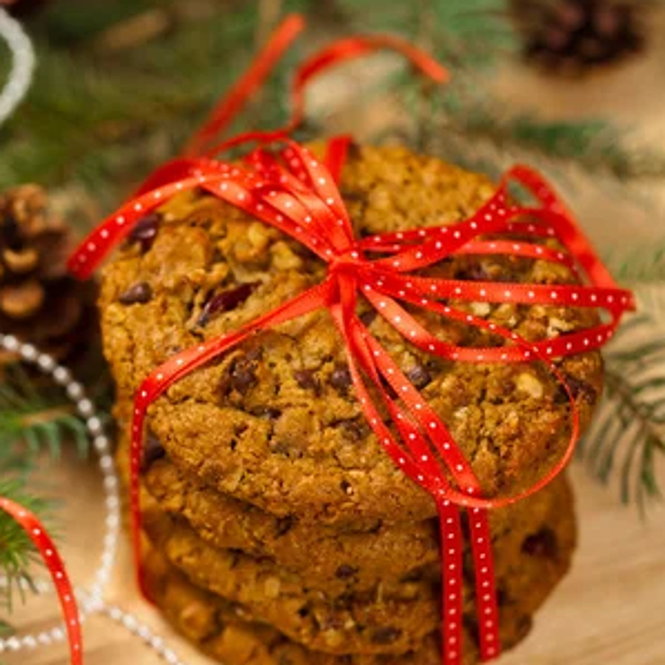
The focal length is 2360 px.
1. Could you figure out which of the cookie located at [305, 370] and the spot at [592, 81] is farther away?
I'd go with the spot at [592, 81].
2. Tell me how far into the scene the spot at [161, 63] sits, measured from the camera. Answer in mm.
Somewhere near 518 millimeters.
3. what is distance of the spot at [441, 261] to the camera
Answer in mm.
409 millimeters.
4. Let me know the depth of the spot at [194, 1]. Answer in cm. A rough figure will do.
Estimated at 55 centimeters.
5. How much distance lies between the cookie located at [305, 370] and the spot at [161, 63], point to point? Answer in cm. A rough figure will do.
Estimated: 14 centimeters.
